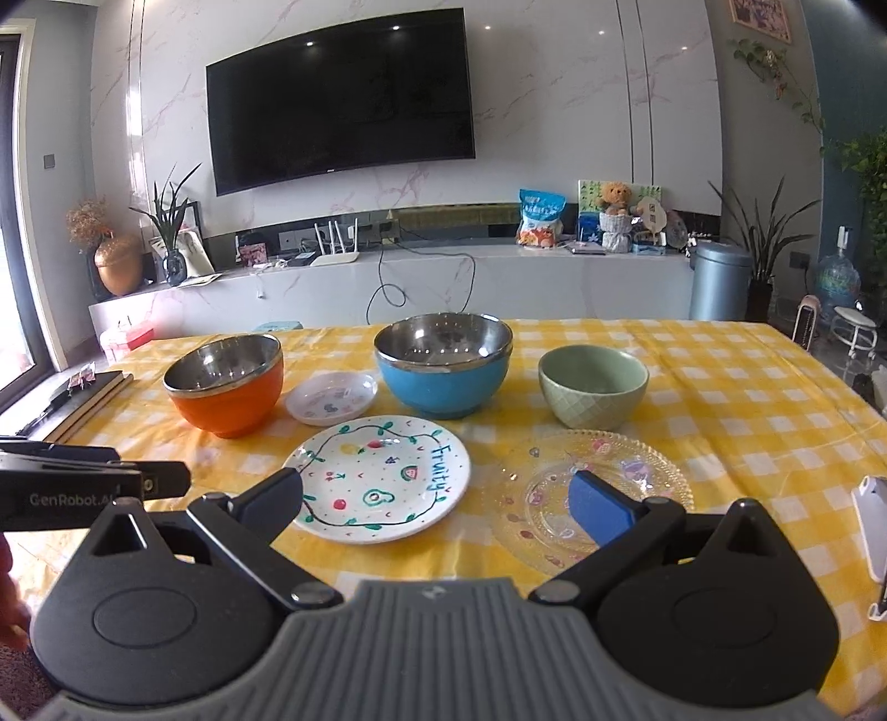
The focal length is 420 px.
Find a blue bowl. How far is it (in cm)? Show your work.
Pixel: (443, 371)
Endpoints: (378, 365), (508, 365)
Size in the image = 508 − 378 = 130 px
Physical size ≈ 11.0 cm
Distance from the camera = focal length × physical size ÷ size in the image = 420 × 11.0 ÷ 130 = 35.5 cm
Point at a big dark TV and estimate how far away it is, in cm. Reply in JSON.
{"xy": [338, 96], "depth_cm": 141.3}
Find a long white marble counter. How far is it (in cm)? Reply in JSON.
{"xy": [499, 283], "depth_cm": 155.0}
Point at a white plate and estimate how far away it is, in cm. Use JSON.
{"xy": [377, 480], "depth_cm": 30.3}
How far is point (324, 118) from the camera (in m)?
1.463
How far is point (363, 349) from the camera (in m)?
0.545
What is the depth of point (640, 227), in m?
1.512
